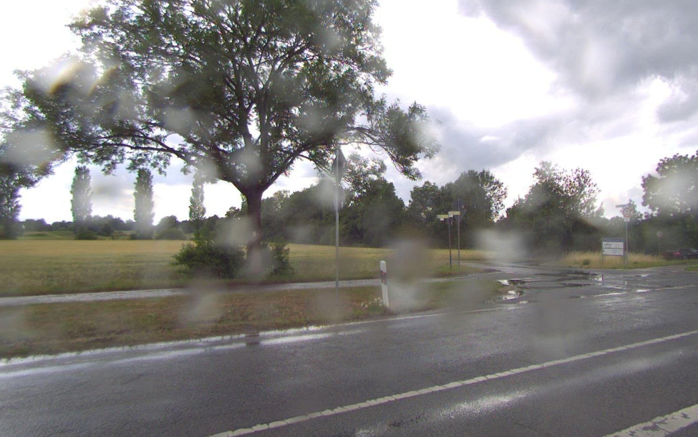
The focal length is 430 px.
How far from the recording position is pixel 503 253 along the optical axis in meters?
46.7

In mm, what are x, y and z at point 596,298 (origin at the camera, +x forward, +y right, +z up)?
(10893, 6242, -1938)

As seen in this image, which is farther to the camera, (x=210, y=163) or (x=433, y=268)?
(x=433, y=268)

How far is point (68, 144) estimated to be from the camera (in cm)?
1338

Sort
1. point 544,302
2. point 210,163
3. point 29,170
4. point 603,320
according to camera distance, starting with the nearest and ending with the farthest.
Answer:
1. point 603,320
2. point 544,302
3. point 29,170
4. point 210,163

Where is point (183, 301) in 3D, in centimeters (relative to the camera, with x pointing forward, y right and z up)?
(996, -385, -186)

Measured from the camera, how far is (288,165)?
15858mm

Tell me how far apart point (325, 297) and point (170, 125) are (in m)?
6.97

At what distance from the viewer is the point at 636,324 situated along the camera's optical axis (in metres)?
7.54

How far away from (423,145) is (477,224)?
5547cm

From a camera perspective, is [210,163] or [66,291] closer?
[66,291]

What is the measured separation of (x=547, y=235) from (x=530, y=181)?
630 centimetres

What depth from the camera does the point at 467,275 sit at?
16.8 metres

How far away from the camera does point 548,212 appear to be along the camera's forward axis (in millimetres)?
48690

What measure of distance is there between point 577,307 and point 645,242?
53.3 m

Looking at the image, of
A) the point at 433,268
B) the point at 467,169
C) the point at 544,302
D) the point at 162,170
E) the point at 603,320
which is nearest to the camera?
the point at 603,320

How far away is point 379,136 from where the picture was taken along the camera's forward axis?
643 inches

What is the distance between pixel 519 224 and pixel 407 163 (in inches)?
1602

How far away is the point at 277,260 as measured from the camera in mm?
16932

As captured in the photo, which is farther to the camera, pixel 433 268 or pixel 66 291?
pixel 433 268

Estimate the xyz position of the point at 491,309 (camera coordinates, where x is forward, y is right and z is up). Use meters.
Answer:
(9.09, 3.00, -1.85)

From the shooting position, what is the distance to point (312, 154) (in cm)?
1687

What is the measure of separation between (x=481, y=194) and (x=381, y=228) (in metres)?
19.7
